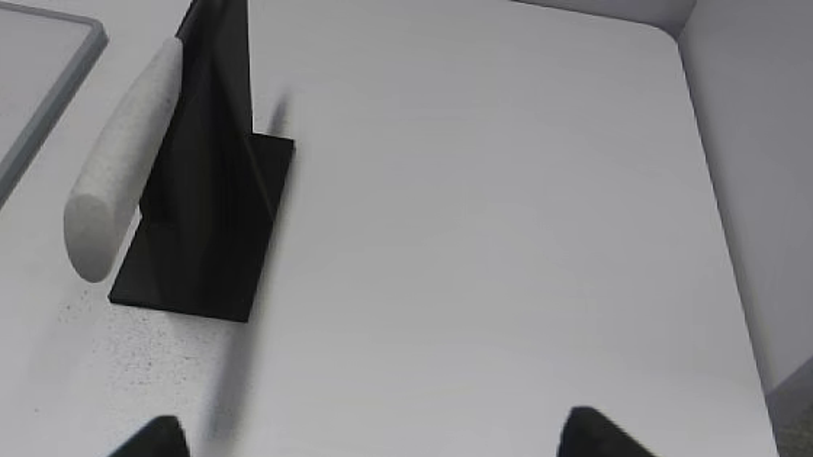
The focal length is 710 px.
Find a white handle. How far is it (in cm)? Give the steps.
Location: (100, 206)
Endpoints: (95, 144), (151, 167)
Apparent size = √((151 − 95)² + (167 − 144)²) = 61 px
Real size ≈ 2.2 cm
Distance = focal length × real size ÷ apparent size = 710 × 2.2 ÷ 61 = 25.6 cm
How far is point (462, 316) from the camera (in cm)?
42.4
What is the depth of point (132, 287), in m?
0.404
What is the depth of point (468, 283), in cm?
43.9
